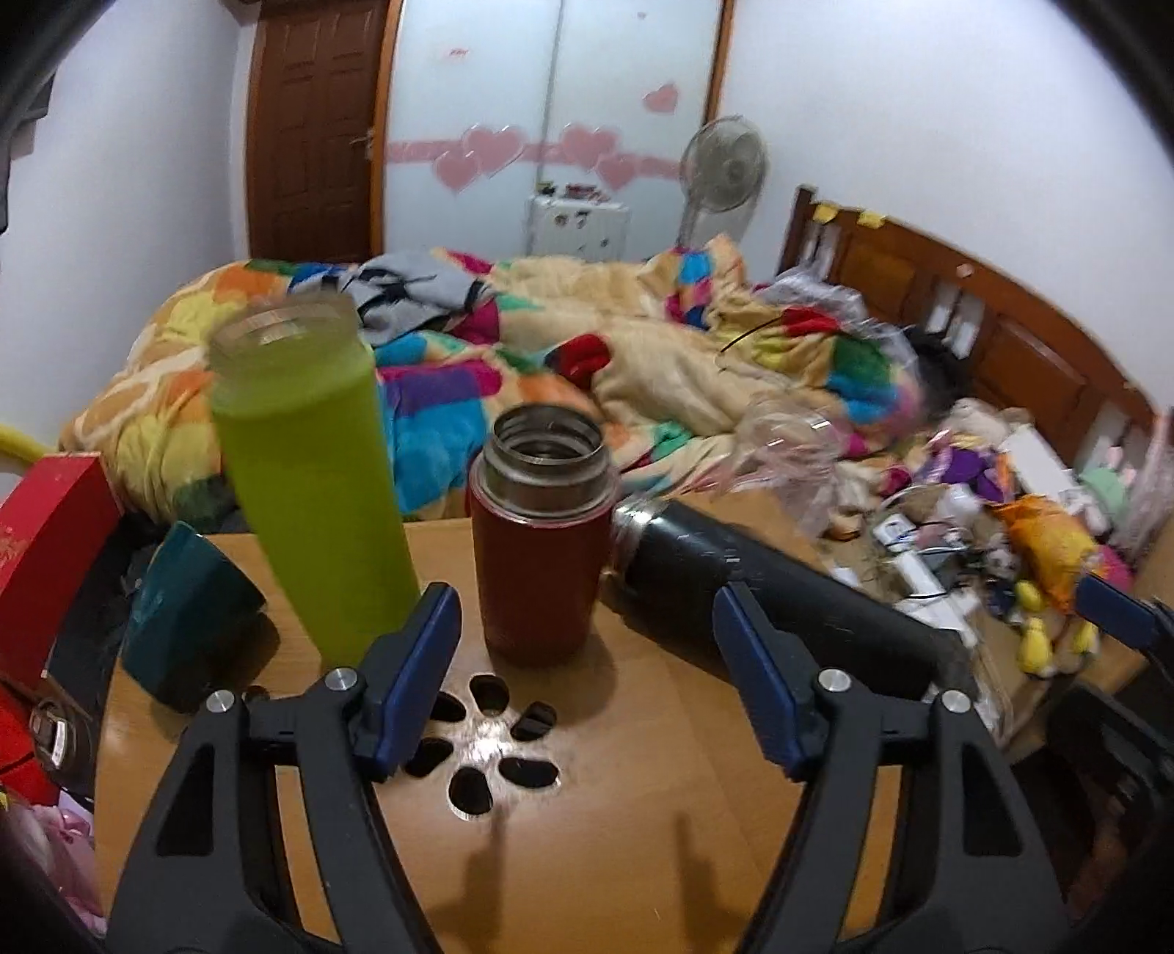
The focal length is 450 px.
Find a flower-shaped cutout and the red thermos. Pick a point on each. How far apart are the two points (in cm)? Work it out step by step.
Flower-shaped cutout: pixel (485, 742), depth ~ 18.6 cm
Red thermos: pixel (540, 544), depth ~ 16.6 cm
Difference in the image plane ~ 10.7 cm
Depth difference = 18.6 - 16.6 = 2.0 cm
Straight-line distance = sqrt(difference in the image plane**2 + depth difference**2) = sqrt(10.7**2 + 2.0**2) = 10.9 cm
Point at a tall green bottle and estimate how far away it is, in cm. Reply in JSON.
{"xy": [316, 470], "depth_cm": 12.1}
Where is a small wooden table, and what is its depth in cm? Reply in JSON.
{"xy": [661, 808], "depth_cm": 16.6}
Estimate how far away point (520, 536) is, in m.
0.163
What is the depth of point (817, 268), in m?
1.315
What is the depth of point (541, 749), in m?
0.187
